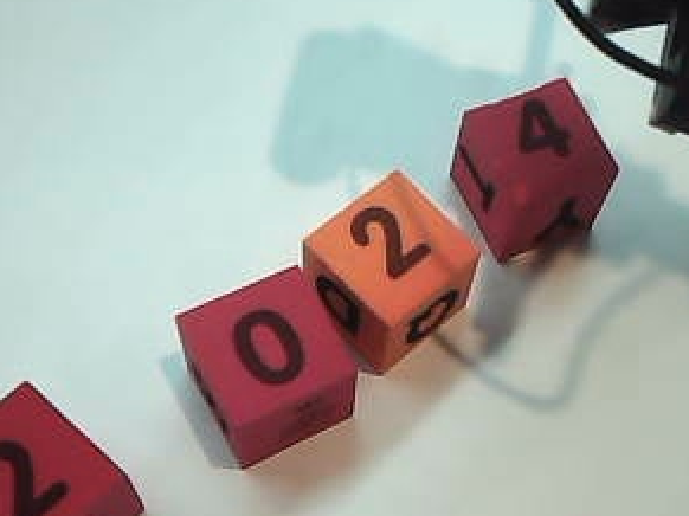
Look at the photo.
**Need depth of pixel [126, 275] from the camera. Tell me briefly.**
Somewhere near 47.1 centimetres.

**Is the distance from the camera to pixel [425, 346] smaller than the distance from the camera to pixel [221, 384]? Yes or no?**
No.

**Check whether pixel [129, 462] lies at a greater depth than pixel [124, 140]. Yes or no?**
No.

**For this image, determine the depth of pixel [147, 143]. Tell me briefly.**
Looks like 50.2 centimetres.

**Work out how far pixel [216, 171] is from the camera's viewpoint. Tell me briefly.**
Roughly 49.7 centimetres.

